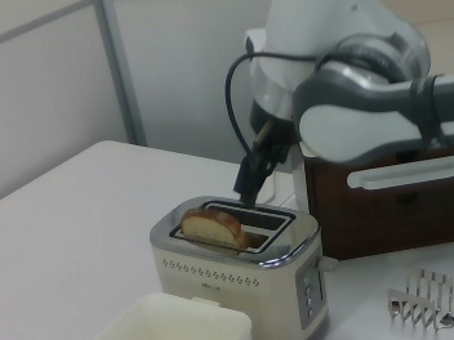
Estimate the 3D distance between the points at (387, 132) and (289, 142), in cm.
23.0
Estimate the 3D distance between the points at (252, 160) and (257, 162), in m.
0.007
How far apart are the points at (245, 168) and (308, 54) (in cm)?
18.4
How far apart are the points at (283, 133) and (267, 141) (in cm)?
2.5
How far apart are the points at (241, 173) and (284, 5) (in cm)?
23.4
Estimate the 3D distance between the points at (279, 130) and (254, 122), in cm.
3.6
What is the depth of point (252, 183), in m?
0.956
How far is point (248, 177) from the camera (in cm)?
95.3
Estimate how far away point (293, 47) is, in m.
0.810
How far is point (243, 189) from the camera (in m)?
0.973
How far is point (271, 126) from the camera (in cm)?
92.1
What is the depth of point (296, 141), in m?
0.945
